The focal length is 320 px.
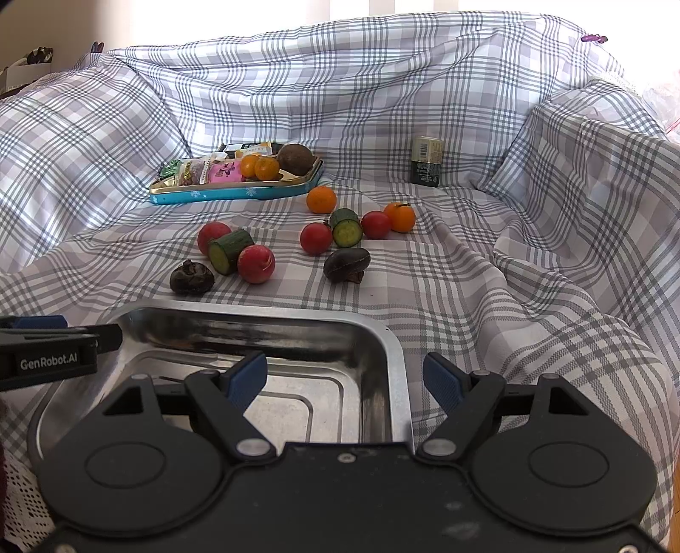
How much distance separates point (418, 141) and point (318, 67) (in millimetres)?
255

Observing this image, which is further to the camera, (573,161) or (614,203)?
(573,161)

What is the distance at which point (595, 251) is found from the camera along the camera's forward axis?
0.891 feet

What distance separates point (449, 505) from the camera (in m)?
0.041

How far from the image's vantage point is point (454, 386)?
9.7 cm

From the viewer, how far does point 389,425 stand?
0.168m

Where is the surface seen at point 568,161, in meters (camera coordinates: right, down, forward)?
(0.288, -0.158, 0.323)

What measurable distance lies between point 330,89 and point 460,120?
0.244 metres

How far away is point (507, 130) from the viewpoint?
18.84 inches

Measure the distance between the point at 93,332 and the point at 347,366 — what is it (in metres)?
0.181

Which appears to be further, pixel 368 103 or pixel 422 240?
pixel 368 103

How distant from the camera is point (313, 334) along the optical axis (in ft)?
0.778

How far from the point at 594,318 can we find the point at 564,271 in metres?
0.202

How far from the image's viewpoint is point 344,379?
22.5 cm

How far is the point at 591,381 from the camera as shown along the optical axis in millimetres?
105

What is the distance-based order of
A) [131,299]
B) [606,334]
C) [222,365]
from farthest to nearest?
1. [131,299]
2. [222,365]
3. [606,334]

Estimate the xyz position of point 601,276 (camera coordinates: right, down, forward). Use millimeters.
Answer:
(259, -6, 252)

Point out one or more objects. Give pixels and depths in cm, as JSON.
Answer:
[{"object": "stainless steel tray", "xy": [395, 349], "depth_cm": 21.4}, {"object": "small dark carton", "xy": [426, 161], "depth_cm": 53.1}, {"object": "grey-and-white plaid cloth", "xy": [467, 297], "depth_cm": 28.1}, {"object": "small orange citrus fruit", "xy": [400, 217], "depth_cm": 37.0}, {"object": "cut cucumber segment", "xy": [229, 251], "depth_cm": 28.9}, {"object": "blue tin", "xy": [238, 194], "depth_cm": 45.9}]
